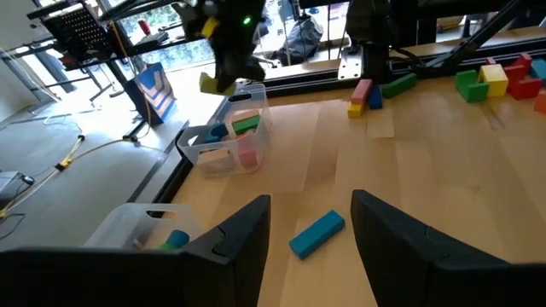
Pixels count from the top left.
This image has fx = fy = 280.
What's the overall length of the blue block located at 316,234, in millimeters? 78 millimeters
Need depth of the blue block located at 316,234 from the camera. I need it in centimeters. 35.2 centimeters
